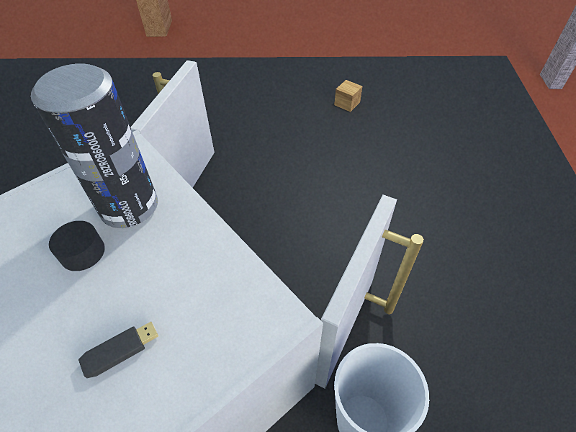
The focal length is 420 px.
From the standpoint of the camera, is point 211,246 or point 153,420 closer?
point 153,420

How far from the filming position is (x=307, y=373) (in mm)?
384

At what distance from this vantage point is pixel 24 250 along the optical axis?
0.360m

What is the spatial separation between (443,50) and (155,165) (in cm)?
215.7

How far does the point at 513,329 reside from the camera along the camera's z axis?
0.481 meters

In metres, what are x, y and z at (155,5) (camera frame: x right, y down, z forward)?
(-0.680, -1.084, 2.153)

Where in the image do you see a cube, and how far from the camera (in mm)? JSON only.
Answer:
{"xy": [348, 95], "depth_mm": 707}

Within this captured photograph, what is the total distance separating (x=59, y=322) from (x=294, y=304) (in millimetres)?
179

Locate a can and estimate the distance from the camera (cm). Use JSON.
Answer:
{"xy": [96, 142], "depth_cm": 29.4}

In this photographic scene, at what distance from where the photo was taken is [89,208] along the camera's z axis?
0.388 m

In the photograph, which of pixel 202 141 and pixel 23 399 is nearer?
pixel 23 399

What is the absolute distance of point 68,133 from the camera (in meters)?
0.284

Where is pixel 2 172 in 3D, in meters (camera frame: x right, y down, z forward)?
(-0.439, -0.067, 0.644)

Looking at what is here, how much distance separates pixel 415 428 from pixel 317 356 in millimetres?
95

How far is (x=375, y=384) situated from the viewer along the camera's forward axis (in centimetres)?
40.9

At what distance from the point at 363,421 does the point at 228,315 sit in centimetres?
20.2

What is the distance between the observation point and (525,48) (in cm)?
218.3

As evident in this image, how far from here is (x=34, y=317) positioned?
321mm

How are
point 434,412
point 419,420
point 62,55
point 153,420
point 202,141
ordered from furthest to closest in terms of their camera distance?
1. point 62,55
2. point 202,141
3. point 434,412
4. point 419,420
5. point 153,420

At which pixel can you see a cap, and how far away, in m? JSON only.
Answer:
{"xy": [77, 245], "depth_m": 0.336}

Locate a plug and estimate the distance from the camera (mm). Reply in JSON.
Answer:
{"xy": [116, 350], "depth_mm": 296}
